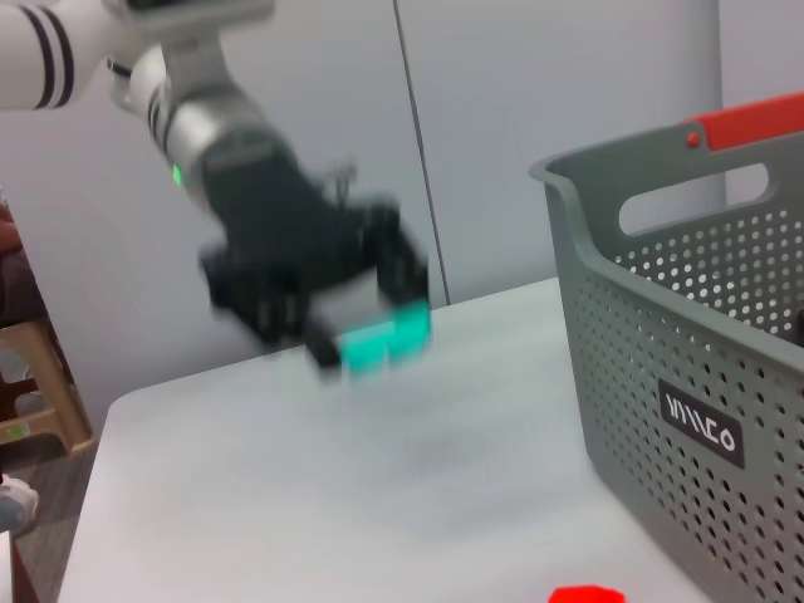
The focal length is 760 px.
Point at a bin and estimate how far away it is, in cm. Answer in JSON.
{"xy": [704, 339], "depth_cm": 30.6}
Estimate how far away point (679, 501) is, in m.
0.370
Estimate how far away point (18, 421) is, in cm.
237.2
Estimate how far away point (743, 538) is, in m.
0.321
